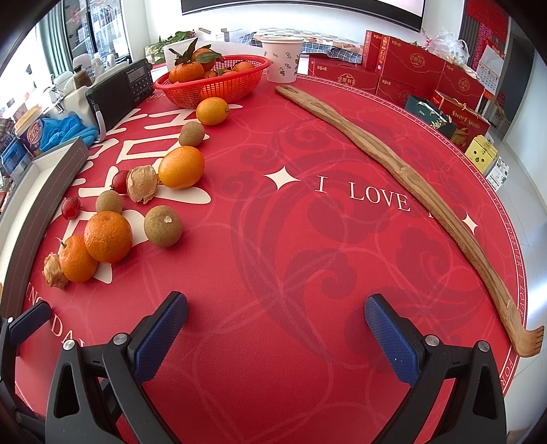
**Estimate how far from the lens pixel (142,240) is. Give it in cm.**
13.4 centimetres

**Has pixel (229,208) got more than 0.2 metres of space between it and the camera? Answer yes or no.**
no

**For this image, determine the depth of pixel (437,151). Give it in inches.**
8.2 inches

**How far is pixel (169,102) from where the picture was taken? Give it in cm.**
28.2 centimetres

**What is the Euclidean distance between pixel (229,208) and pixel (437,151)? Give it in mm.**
270 millimetres

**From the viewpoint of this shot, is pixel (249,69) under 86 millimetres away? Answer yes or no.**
no

